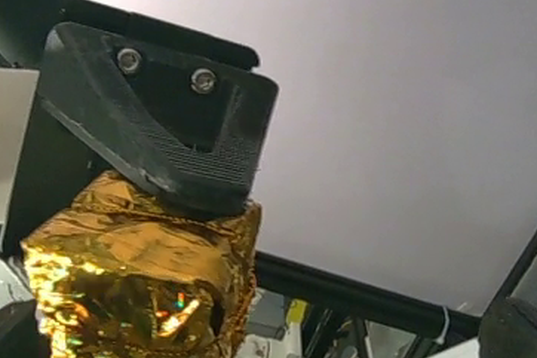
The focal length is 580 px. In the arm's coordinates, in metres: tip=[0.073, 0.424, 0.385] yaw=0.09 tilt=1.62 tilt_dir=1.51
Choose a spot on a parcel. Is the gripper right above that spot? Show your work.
Parcel: at (144, 312)
Going straight down, the gripper lands at: (266, 330)
Gap right in the picture ≈ 0.003 m
Gap up in the picture ≈ -0.008 m (measured parallel to the ground, though from here the point appears above the landing spot)
Picture right, in the arm's axes = (cos(yaw), sin(yaw)) = (cos(0.09), sin(0.09)) = (0.996, 0.090)
Picture up, in the arm's axes = (-sin(yaw), cos(yaw)) = (-0.090, 0.996)
Move = gap right × picture right + gap up × picture up = 0.003 × (0.996, 0.090) + (-0.008) × (-0.090, 0.996) = (0.004, -0.008) m
Goal = tip + move = (0.073, 0.424) + (0.004, -0.008) = (0.077, 0.416) m
Distance to move = √(0.004² + (-0.008)²) = 0.009 m
Lined up (within 0.02 m)? 0.009 < 0.02, so yes
